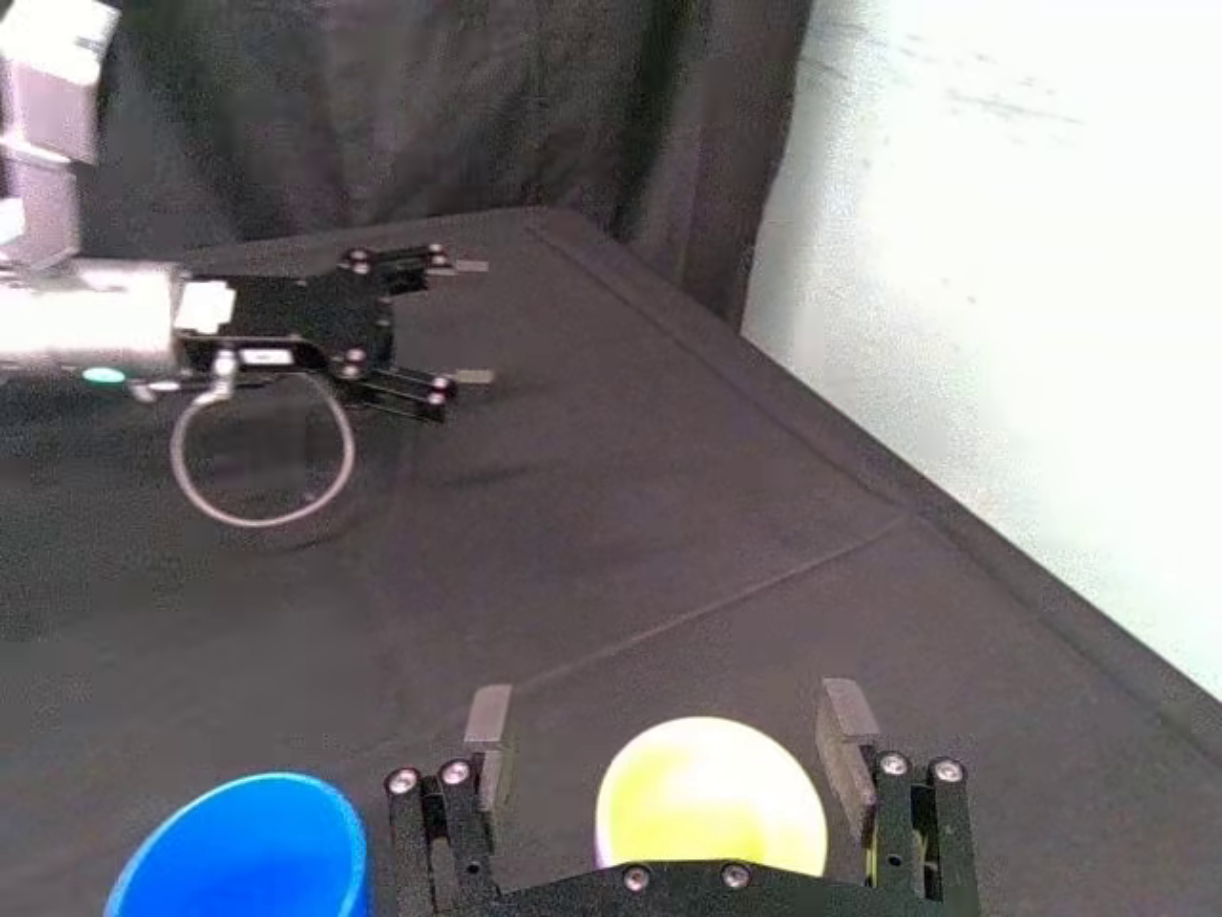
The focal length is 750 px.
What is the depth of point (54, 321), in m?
0.330
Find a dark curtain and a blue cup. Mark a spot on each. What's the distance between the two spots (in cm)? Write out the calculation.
Dark curtain: at (384, 98), depth ≈ 71.2 cm
Blue cup: at (239, 853), depth ≈ 23.5 cm
Offset across the image ≈ 48.7 cm
Depth offset = 71.2 - 23.5 = 47.7 cm
Straight-line distance = √(offset across the image² + depth offset²) = √(48.7² + 47.7²) = 68.2 cm
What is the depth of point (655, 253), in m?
0.913
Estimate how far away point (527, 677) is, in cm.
35.6
